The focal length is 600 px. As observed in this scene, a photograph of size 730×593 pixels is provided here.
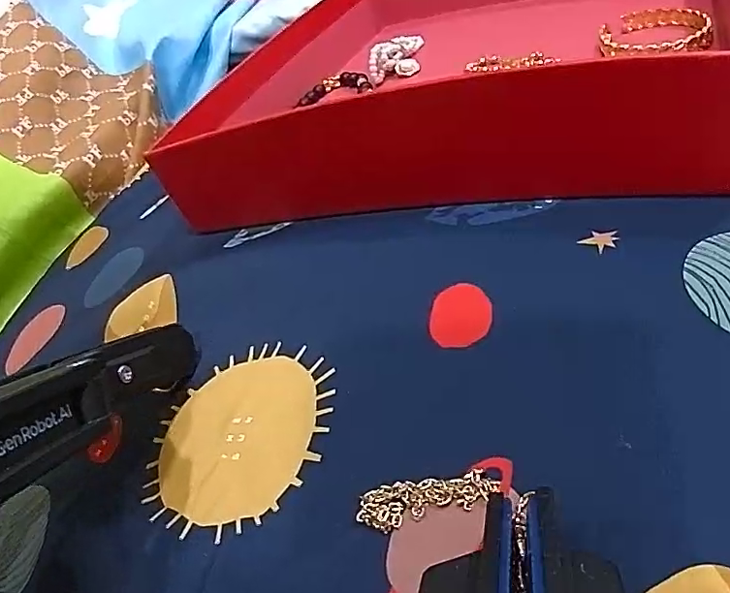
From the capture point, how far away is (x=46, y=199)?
384 millimetres

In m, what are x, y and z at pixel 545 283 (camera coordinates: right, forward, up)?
(0.051, 0.166, 0.004)

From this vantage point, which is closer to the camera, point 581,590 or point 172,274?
point 581,590

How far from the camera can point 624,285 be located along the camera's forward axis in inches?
6.01

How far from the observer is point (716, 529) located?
99mm

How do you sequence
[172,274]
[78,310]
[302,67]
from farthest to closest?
[302,67]
[78,310]
[172,274]

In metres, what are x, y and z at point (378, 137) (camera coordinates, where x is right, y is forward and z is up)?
(0.003, 0.200, 0.054)

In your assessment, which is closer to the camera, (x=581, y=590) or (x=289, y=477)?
(x=581, y=590)

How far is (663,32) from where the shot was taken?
0.854ft

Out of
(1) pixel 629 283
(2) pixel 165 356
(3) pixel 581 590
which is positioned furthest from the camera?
(2) pixel 165 356

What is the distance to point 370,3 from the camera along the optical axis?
1.324 ft

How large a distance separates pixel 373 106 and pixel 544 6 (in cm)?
22.1

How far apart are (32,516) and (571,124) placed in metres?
0.238

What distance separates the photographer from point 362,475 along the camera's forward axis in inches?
5.91

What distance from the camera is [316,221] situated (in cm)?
24.1

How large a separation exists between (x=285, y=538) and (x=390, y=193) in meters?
0.126

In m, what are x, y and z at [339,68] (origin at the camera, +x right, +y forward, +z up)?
(-0.023, 0.379, 0.150)

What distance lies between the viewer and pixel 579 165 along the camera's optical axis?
0.177 meters

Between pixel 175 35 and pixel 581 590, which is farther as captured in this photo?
pixel 175 35

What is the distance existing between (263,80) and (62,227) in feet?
0.634

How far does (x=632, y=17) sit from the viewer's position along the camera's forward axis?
271mm

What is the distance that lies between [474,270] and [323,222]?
0.079 m

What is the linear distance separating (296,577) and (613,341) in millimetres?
100
